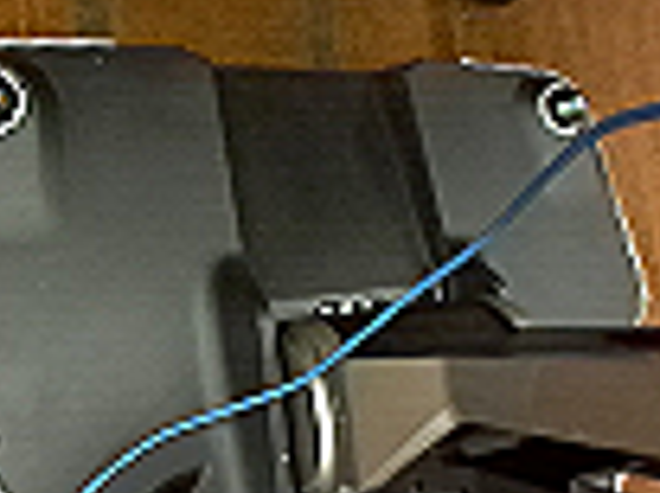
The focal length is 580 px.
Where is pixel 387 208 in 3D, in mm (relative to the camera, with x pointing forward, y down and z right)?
(543, -36, 53)

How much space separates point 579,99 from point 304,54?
39.3 centimetres

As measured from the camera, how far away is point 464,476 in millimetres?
285

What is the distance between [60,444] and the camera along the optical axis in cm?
37.6

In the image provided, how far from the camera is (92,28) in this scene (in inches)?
28.08

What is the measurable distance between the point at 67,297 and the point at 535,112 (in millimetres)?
474

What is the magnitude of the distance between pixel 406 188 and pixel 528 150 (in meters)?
0.136

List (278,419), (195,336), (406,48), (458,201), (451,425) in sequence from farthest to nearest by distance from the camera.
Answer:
(406,48)
(458,201)
(195,336)
(278,419)
(451,425)

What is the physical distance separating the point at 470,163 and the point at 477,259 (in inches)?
3.86

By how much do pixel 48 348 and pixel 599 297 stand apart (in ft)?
1.639

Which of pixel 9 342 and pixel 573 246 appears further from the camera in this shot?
pixel 573 246

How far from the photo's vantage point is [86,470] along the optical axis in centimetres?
37.7

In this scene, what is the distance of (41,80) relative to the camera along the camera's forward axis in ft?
1.372

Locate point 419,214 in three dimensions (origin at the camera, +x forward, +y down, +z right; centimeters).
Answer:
(54.5, -3.0, 8.2)

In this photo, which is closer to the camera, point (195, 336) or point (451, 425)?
point (451, 425)

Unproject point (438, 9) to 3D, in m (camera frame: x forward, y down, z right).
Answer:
(0.963, -0.388, 0.176)

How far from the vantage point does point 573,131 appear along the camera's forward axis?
61.6 centimetres

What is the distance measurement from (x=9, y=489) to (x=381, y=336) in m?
0.259

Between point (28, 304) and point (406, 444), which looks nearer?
point (406, 444)

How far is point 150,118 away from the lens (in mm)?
446

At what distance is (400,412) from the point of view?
306 mm

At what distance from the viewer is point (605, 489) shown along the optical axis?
254 millimetres

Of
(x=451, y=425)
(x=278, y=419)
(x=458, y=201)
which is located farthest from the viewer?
(x=458, y=201)
